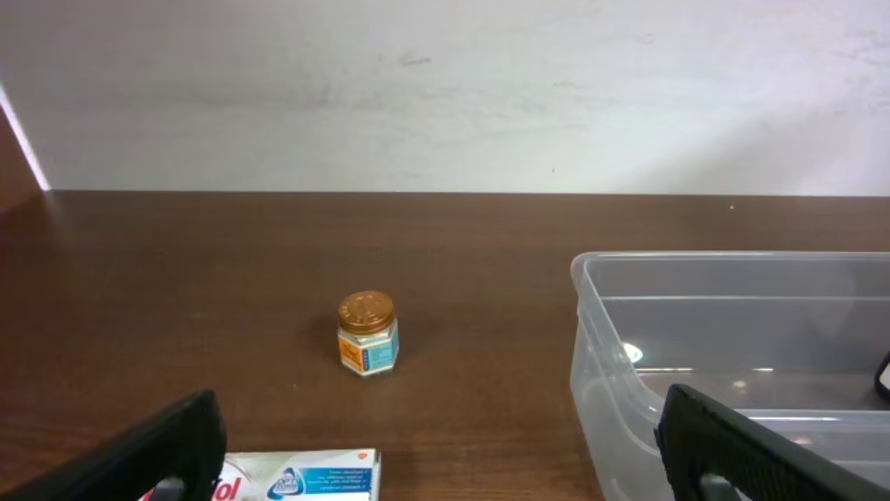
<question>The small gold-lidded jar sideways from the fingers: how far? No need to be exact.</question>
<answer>Just about 2 inches to the left.</answer>
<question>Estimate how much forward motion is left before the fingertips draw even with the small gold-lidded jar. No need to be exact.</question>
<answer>Approx. 8 inches.</answer>
